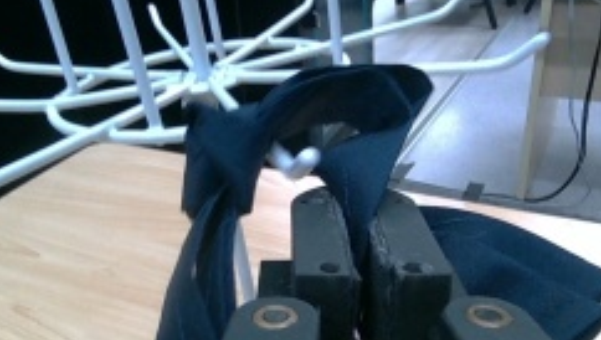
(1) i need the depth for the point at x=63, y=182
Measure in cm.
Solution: It's 57.5 cm away.
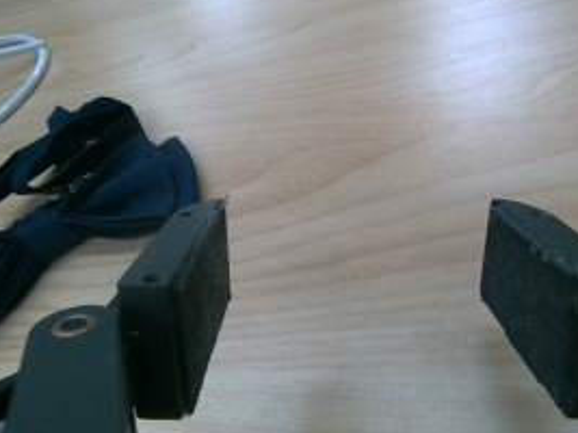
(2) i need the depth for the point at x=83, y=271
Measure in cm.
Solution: It's 18.0 cm away.
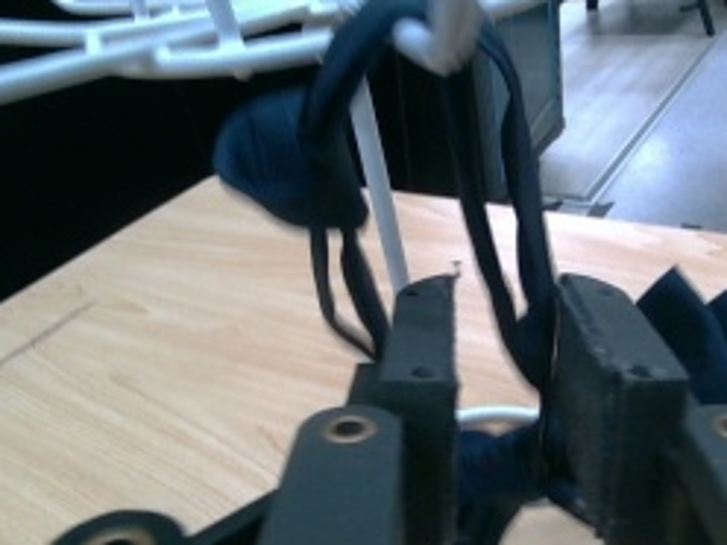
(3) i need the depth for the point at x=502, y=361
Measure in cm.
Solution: It's 32.7 cm away.
